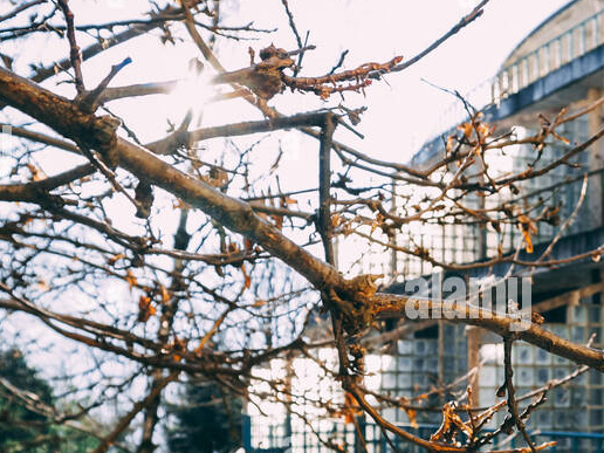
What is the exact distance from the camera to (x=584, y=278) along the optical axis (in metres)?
11.7

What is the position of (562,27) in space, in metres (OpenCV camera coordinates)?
(5.24, -3.99, 16.63)

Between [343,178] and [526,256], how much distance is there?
23.0 ft

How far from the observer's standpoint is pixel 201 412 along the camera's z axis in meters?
21.9

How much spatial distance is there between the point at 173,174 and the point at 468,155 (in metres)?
1.47

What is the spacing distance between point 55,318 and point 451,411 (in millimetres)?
2626

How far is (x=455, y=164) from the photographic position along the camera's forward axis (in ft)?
12.2

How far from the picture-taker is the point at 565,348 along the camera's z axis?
170 cm

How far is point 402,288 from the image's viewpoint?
1052 centimetres

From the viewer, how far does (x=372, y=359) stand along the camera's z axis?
14.7 metres

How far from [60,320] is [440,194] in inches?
80.7

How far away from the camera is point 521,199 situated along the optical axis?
3.64 meters

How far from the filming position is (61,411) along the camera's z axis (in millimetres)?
5386

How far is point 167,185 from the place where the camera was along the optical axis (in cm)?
219

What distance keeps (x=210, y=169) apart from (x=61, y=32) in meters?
1.00

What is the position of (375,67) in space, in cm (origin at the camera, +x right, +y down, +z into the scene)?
(28, -56, 307)

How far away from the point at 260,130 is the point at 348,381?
0.95 metres

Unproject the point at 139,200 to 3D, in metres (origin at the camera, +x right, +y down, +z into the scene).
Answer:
(-0.44, -0.06, 2.49)
